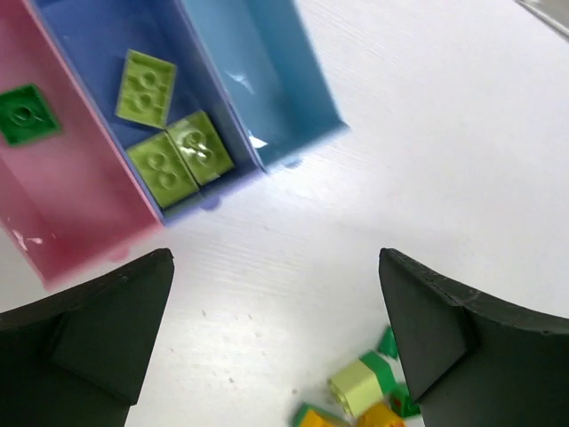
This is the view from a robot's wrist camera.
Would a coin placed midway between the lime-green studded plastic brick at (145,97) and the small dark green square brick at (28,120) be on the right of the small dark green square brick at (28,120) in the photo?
yes
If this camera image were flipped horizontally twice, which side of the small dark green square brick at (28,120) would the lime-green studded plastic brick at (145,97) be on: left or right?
right
